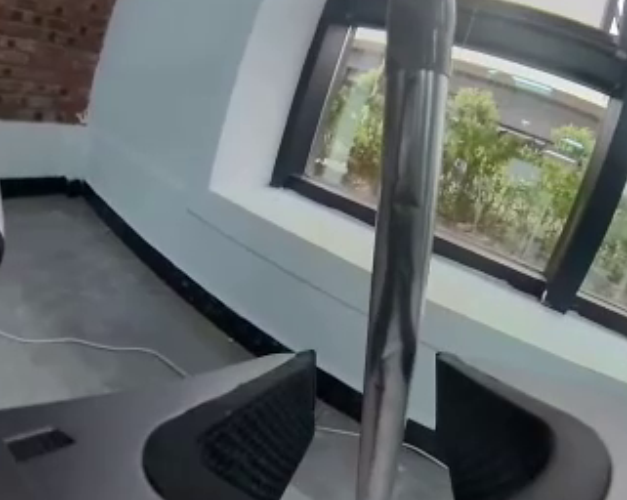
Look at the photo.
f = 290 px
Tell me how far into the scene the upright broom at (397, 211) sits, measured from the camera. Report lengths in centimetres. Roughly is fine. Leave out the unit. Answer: 10
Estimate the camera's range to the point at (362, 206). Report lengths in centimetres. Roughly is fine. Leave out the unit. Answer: 88
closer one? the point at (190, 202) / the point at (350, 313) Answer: point at (350, 313)
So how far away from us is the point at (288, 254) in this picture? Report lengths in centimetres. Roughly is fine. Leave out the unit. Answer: 68
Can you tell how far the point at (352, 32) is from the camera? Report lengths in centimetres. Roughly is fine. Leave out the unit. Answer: 84
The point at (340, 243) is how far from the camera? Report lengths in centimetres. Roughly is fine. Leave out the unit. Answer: 69
